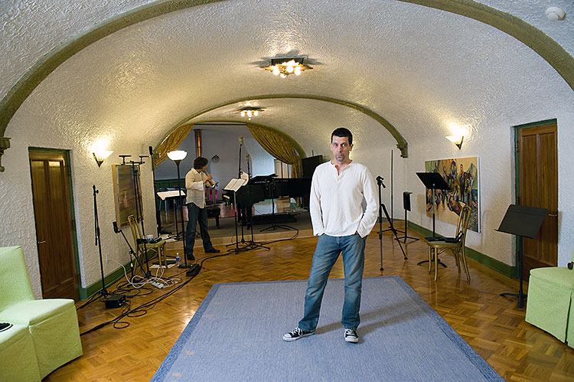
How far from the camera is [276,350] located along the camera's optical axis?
300 centimetres

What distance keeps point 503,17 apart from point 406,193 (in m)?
4.10

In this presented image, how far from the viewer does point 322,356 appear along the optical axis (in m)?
2.88

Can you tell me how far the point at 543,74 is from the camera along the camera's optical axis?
140 inches

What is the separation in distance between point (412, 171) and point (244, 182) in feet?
11.6

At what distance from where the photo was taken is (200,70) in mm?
4734

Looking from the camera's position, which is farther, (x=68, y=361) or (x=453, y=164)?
(x=453, y=164)

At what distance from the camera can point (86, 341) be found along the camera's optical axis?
11.2ft

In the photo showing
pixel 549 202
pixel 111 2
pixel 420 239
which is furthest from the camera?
pixel 420 239

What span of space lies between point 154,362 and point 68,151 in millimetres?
2691

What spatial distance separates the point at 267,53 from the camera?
4531 millimetres

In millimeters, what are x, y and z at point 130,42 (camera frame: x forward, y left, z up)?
(3410, 1354, 1285)

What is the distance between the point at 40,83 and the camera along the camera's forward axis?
321 centimetres

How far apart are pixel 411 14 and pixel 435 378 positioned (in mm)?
2827

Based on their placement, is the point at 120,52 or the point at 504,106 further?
the point at 504,106

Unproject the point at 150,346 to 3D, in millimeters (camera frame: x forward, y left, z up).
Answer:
(3264, 1131, -1286)

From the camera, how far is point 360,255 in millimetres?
3023

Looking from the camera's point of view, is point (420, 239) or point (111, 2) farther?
point (420, 239)

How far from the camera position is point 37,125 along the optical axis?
3682 millimetres

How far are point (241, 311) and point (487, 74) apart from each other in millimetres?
3454

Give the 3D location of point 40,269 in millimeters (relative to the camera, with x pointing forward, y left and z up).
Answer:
(3820, 2392, -764)

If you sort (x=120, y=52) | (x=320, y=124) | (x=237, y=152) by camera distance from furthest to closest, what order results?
(x=237, y=152)
(x=320, y=124)
(x=120, y=52)

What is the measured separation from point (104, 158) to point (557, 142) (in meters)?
5.07
